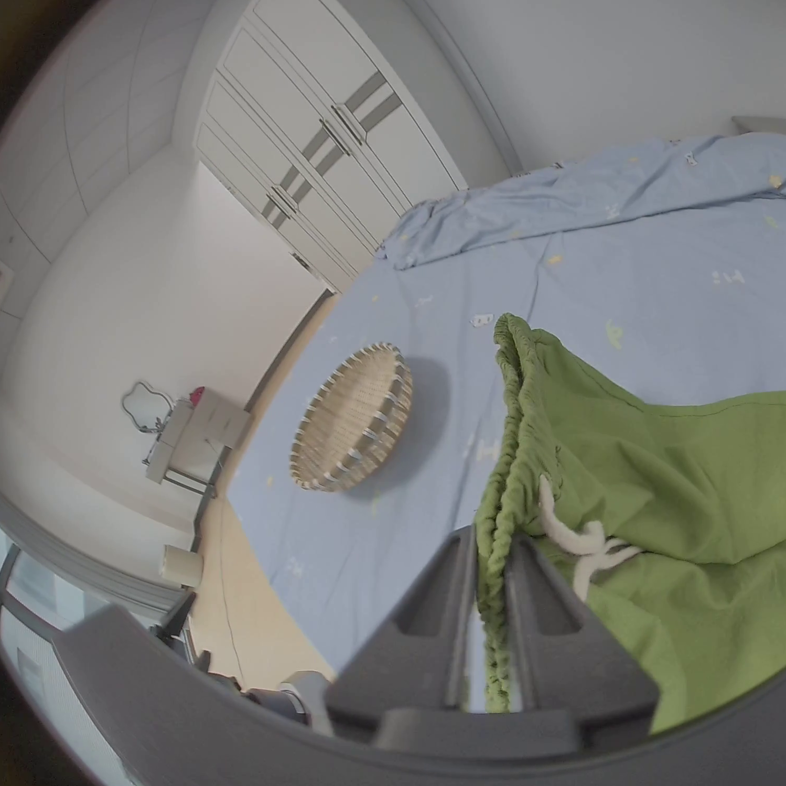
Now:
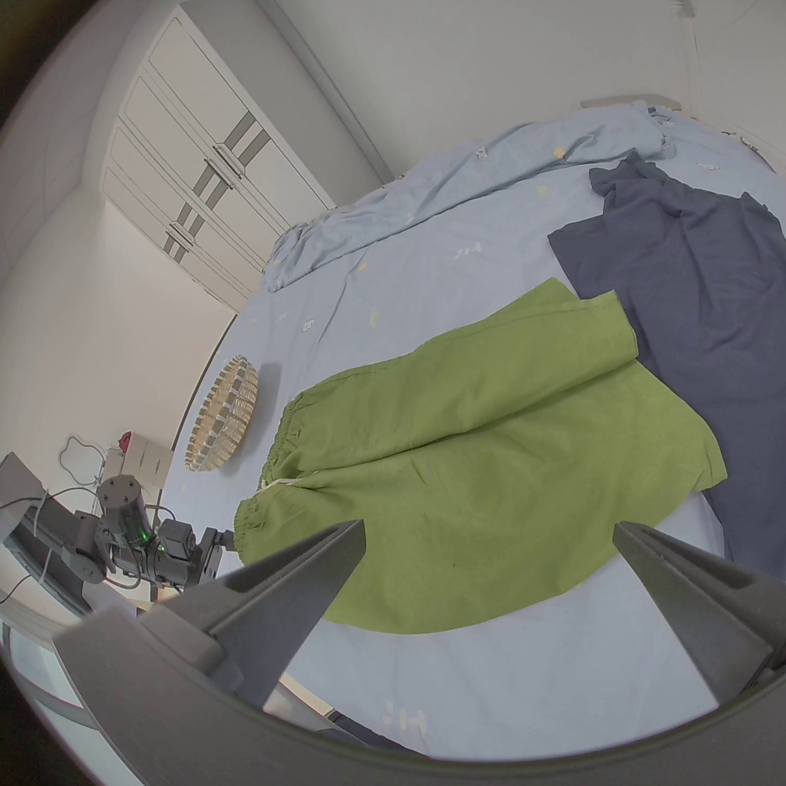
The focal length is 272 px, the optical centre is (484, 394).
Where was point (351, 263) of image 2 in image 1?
[530, 252]
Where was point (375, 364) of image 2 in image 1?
[654, 410]
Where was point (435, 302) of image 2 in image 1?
[713, 338]
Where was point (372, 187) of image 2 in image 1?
[500, 172]
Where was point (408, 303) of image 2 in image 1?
[668, 328]
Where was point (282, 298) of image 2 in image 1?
[419, 279]
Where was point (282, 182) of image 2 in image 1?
[409, 154]
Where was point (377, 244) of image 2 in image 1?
[564, 235]
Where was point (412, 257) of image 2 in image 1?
[641, 264]
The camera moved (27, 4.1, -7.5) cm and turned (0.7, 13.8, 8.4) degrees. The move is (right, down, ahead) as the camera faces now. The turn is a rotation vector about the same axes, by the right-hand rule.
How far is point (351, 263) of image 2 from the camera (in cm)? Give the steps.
Same point in image 1: (530, 252)
Lens distortion: too large to triangulate
Depth by eye ≈ 62.4 cm
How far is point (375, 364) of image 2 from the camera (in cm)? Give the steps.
Same point in image 1: (654, 410)
Lens distortion: too large to triangulate
Depth by eye ≈ 37.0 cm
